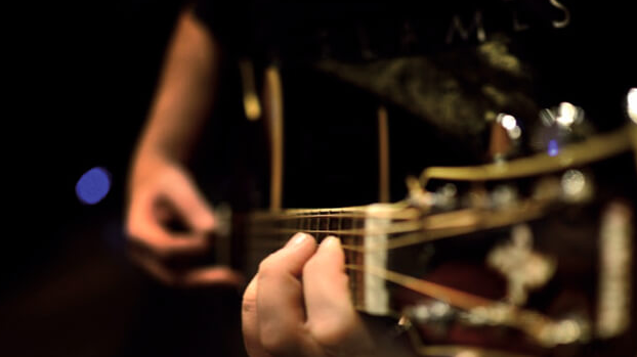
Which is the more faraway one, the tuning peg at [504, 137] or the point at [632, 169]? Reply in plain English.
Between the tuning peg at [504, 137] and the point at [632, 169], the more distant from the lens is the tuning peg at [504, 137].

distance from camera to the acoustic guitar at [512, 257]? Reply in plain English.
The camera is separated from the acoustic guitar at [512, 257] by 33.9 cm.

camera to the point at [633, 45] distance pls
Reply in plain English.
Judging by eye, the point at [633, 45] is 37.3 cm from the camera.

Could you estimate how far the point at [470, 29] is from the camera? Reply in plain English.
The estimated depth of the point at [470, 29] from the camera is 41.5 cm.

For the log: distance between the tuning peg at [504, 137] and the point at [454, 219]? Reply in plain English.
The tuning peg at [504, 137] and the point at [454, 219] are 4.2 cm apart.

Could you tell me how far apart the point at [470, 29] and the acoustic guitar at [512, 257] really are? Reply in plain English.
The point at [470, 29] and the acoustic guitar at [512, 257] sit about 13.1 cm from each other.

In this picture, how far from the camera is the point at [454, 219]? Reply in plain English.
The point at [454, 219] is at a depth of 35.8 cm.

What distance separates the point at [632, 169] from the point at [633, 45]? Reply in plain English.
Going straight from the point at [632, 169] to the point at [633, 45] covers 9.0 cm.

